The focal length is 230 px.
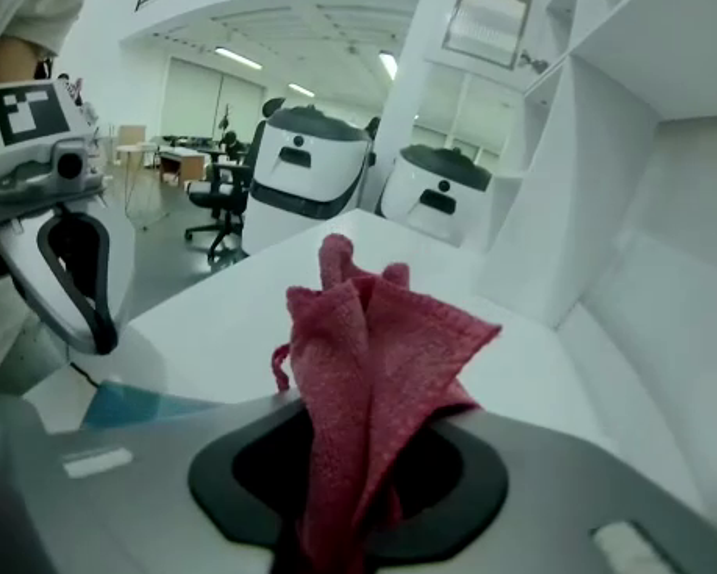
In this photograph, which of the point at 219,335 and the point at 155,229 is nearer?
the point at 219,335

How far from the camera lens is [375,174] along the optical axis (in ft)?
5.619

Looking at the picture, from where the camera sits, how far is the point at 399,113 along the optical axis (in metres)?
1.514

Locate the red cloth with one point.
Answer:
(375, 347)

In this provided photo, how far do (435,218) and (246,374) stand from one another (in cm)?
104.3

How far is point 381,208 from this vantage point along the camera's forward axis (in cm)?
115.0

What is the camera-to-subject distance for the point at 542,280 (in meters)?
0.404

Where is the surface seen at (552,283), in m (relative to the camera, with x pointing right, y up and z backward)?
(0.390, 0.001, -0.399)

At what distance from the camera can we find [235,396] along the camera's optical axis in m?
0.161

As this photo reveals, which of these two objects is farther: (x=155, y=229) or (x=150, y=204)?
(x=150, y=204)

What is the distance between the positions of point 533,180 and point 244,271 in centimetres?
49.1

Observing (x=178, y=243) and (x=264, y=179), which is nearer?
(x=264, y=179)

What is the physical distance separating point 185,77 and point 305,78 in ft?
8.261

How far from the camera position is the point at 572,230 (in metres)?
0.346

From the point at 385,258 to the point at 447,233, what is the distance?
71.3cm

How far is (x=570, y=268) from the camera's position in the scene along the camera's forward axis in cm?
37.4

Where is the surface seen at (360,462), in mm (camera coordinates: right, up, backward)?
(1, -57, -68)

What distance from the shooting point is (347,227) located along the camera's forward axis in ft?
1.850
